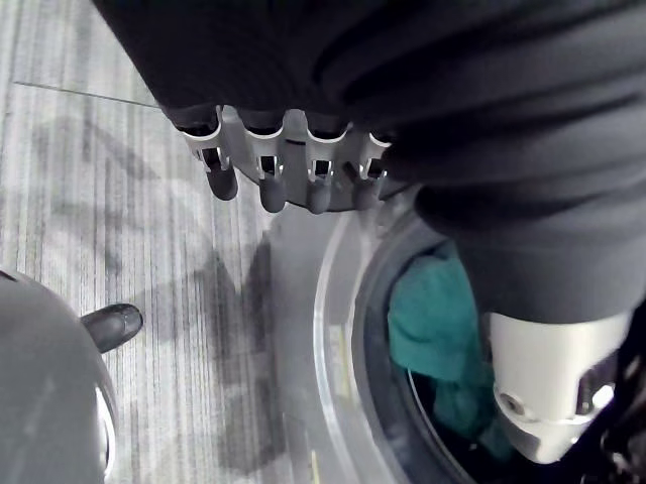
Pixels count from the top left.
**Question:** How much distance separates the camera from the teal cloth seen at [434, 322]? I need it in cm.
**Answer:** 32.3 centimetres

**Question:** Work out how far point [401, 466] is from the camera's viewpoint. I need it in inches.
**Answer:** 12.8 inches

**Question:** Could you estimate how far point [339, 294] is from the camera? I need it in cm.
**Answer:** 42.9 centimetres

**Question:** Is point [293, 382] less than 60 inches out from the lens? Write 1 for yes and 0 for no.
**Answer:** 1

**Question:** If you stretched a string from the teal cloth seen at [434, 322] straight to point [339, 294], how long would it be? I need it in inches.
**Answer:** 5.7 inches

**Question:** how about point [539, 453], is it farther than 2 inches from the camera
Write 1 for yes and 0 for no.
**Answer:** 1

